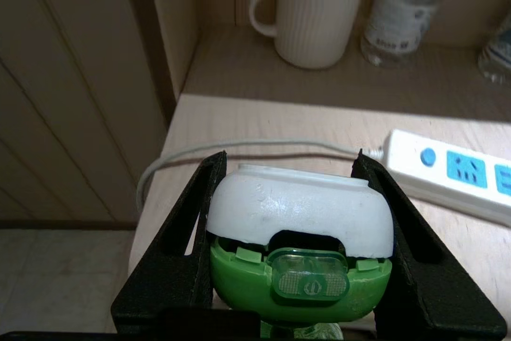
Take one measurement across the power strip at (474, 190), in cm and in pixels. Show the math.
True span ≈ 5.5 cm
Edge pixels: (468, 213), (485, 154)
Apparent span = √((485 - 468)² + (213 - 154)²) = 61 px
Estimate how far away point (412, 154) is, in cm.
27.0
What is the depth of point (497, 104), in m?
0.36
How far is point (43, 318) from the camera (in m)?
0.89
